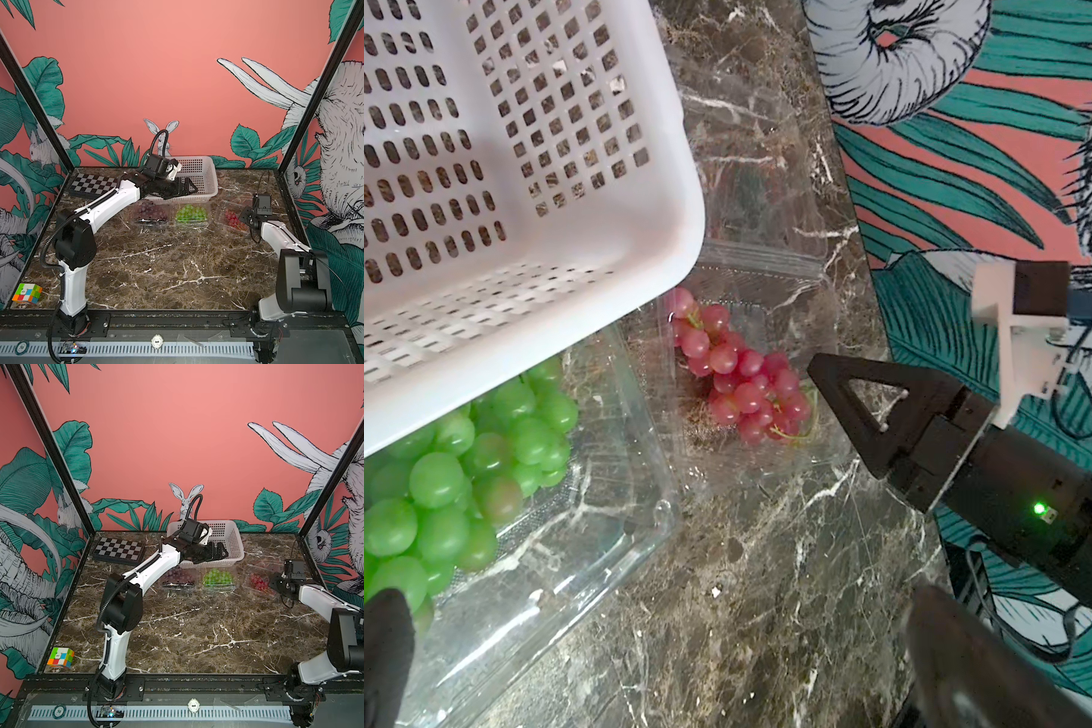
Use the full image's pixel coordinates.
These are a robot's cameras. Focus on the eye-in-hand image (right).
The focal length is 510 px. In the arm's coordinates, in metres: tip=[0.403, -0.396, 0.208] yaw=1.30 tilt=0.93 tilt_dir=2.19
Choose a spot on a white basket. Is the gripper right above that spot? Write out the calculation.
White basket: pixel (650, 143)
Spot straight below the gripper: (446, 530)
Offset right in the image ~ 0.068 m
Offset up in the image ~ 0.152 m
Image right, in the arm's axes = (cos(yaw), sin(yaw)) = (cos(1.30), sin(1.30)) = (0.267, 0.964)
Image up, in the arm's axes = (-sin(yaw), cos(yaw)) = (-0.964, 0.267)
Move = offset right * image right + offset up * image up = 0.068 * (0.267, 0.964) + 0.152 * (-0.964, 0.267) = (-0.128, 0.106) m
Target = tip + move = (0.403, -0.396) + (-0.128, 0.106) = (0.275, -0.290) m
Length of the move = sqrt((-0.128)**2 + 0.106**2) = 0.166 m
Lined up (within 0.02 m)? 0.166 >= 0.02, so no
